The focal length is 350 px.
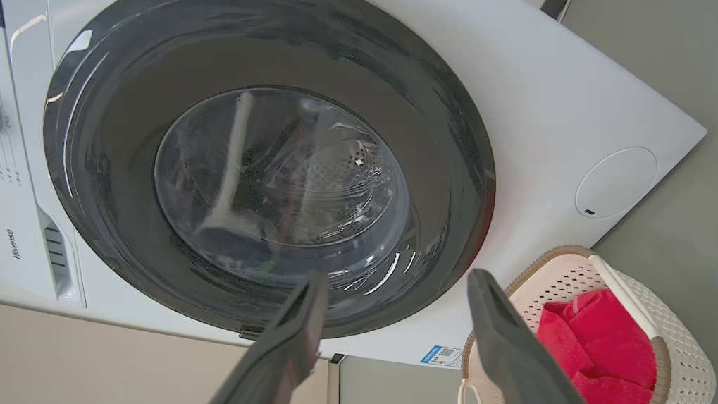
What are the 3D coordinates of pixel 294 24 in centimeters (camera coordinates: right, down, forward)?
(-5.2, -14.6, 31.4)

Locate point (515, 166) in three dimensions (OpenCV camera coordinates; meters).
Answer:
(0.200, -0.047, 0.436)

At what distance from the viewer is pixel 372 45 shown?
32.3 cm

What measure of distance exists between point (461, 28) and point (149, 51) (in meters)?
0.285

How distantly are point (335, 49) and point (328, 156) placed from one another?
5.95 inches

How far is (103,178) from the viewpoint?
404mm

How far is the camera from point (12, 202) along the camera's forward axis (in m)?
0.463

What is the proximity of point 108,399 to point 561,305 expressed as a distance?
157.3 cm

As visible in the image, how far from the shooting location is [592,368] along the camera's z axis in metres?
0.396

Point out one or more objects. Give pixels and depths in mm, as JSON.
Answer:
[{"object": "basket", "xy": [690, 362], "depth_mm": 278}]

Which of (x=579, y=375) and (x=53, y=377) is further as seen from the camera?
(x=53, y=377)

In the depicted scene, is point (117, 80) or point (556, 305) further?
point (556, 305)

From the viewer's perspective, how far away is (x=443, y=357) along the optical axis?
65.2 cm

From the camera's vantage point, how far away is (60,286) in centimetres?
55.6

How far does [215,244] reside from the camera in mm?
511

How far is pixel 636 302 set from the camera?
0.992 feet

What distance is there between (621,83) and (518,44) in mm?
143

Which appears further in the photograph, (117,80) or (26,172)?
(26,172)
